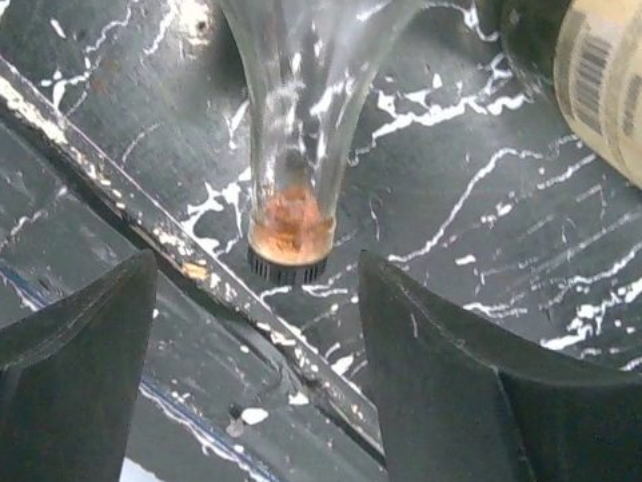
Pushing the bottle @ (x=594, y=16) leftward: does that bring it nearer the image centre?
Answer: Yes.
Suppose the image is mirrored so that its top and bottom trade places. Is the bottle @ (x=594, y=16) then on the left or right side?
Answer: Right.
